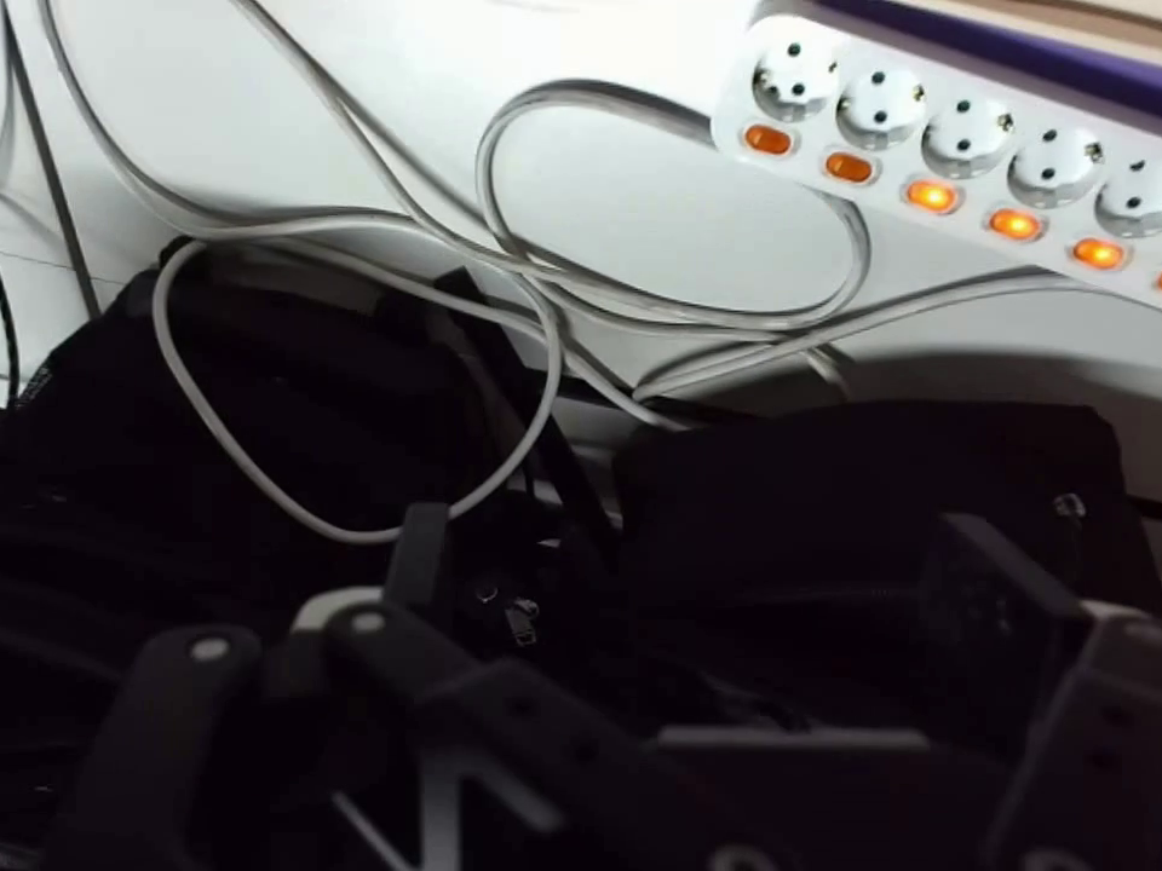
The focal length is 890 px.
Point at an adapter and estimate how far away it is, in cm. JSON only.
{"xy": [970, 182], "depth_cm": 42.6}
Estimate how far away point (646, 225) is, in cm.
52.9
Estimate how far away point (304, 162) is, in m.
0.57
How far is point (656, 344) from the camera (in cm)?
57.8
